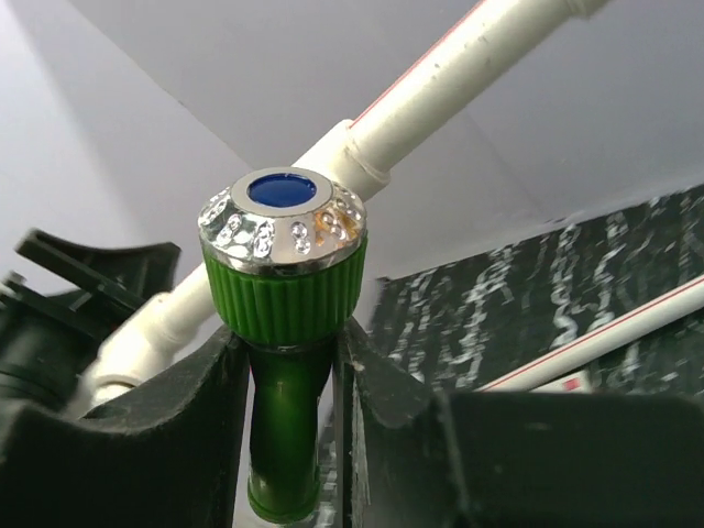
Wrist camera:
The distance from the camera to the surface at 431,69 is 183 millimetres.
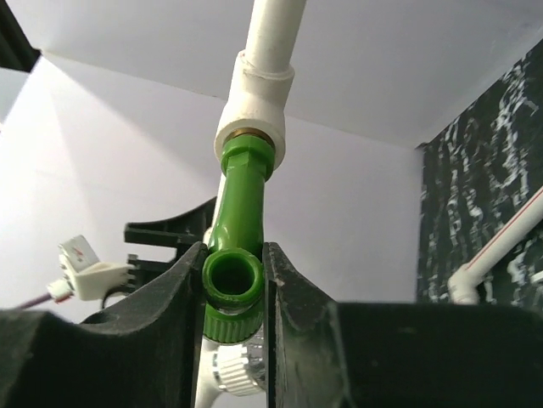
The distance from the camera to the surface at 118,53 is 825 millimetres.
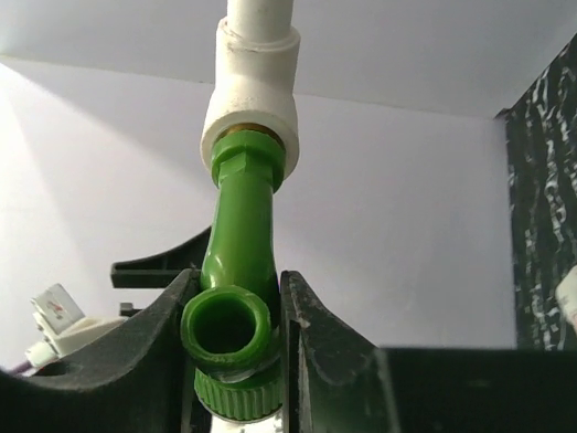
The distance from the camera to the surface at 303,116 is 871 millimetres.
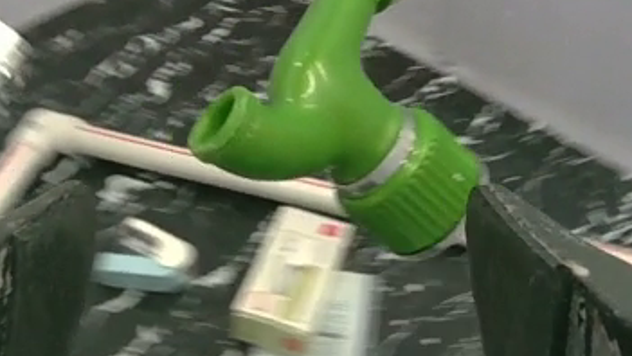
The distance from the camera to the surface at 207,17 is 861 millimetres.
